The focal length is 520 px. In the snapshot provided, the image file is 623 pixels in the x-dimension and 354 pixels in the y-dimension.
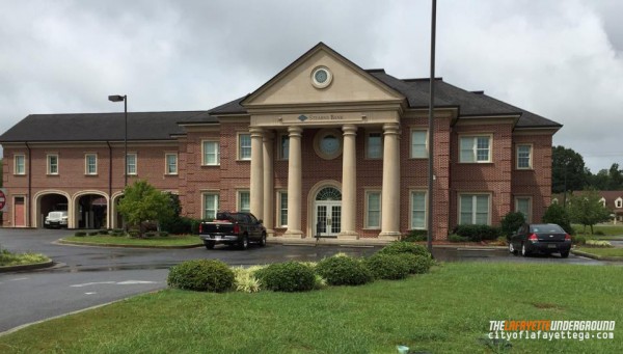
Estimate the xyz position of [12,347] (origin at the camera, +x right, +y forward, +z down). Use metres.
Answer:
(-3.35, 5.89, 1.91)

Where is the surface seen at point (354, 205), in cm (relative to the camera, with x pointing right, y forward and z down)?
(250, 3050, 163)

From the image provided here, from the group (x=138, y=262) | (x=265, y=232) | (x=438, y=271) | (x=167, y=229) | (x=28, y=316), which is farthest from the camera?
(x=167, y=229)

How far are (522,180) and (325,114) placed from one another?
46.2ft

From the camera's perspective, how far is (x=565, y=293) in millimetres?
9633

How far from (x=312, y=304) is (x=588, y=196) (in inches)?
2306

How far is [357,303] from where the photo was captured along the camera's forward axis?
8406mm

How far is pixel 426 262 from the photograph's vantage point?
13.5 m

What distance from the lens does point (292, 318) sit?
7.28 metres

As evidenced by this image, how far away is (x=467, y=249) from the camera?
87.4 ft

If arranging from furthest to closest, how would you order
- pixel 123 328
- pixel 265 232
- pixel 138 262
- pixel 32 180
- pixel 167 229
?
pixel 32 180, pixel 167 229, pixel 265 232, pixel 138 262, pixel 123 328

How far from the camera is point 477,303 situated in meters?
8.44

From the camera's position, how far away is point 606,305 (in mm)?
8328

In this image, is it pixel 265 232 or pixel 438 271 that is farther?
pixel 265 232

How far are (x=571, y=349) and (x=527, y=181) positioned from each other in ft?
101

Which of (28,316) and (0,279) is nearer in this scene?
(28,316)

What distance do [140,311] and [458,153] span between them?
27981 millimetres

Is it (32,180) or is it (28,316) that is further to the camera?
(32,180)

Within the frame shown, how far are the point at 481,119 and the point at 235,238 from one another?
17176 millimetres

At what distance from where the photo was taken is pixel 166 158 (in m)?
44.1

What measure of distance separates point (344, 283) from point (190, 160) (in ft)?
90.5

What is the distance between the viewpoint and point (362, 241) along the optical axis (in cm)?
2948

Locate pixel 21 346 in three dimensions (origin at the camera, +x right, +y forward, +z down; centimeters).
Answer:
(-328, 594, 191)
